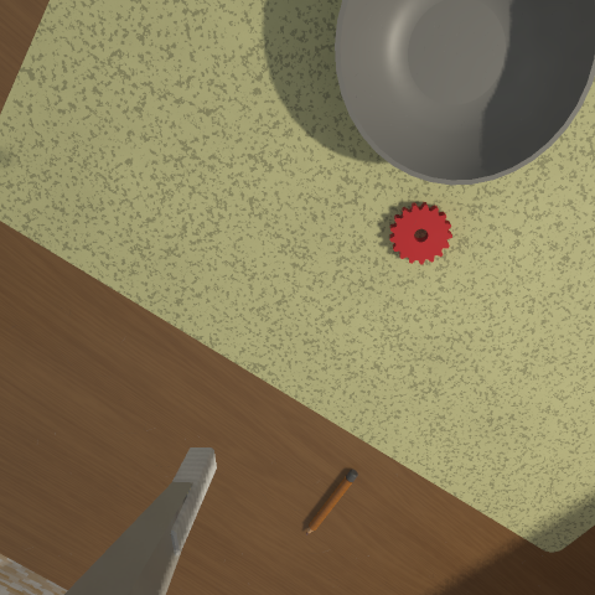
TCP move to the pen (L/R, U/D, F/B):
left 0.050 m, then down 0.263 m, then forward 0.259 m
remaining TCP advance to the bowl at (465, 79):
0.250 m
gripper line-up move for the bowl:
right 0.042 m, then up 0.090 m
forward gap from the jaw tips along the tool axis to the gear:
0.248 m
finger-to-point (224, 172) gap:
0.280 m
point (589, 355) lateral offset from jaws:
right 0.158 m
